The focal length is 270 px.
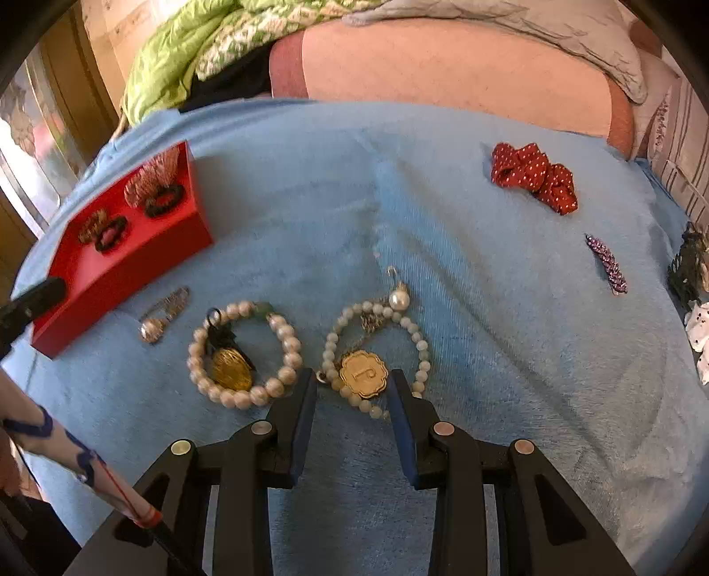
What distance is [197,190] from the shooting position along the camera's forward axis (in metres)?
0.230

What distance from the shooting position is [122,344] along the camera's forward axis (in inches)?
6.04

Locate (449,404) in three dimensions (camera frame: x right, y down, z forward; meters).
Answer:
(0.048, 0.048, 0.118)

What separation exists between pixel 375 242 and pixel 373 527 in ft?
0.546

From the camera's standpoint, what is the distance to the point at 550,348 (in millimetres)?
126

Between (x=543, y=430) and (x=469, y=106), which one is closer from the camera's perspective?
(x=543, y=430)

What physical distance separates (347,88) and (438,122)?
0.220 m

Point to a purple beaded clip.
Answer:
(607, 263)

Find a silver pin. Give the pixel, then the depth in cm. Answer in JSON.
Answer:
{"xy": [163, 310], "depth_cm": 16.7}

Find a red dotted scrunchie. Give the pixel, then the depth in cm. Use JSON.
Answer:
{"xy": [534, 177], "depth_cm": 17.2}

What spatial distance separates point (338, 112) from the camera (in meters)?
0.340

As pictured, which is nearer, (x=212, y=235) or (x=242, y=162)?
(x=212, y=235)

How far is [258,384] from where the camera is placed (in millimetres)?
132

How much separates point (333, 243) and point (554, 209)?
0.203 metres

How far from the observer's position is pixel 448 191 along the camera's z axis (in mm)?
204

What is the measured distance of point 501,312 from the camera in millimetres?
142

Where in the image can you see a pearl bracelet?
(283, 341)

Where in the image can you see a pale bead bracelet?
(330, 349)

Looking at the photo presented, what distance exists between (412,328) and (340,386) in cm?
4.9

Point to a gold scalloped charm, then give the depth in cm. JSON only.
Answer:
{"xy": [364, 375], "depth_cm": 13.1}

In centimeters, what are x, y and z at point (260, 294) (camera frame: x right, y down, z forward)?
(-5.7, -0.7, 16.6)

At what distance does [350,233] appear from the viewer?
18.6 cm

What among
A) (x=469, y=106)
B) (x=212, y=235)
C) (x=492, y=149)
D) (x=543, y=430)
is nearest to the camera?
(x=543, y=430)
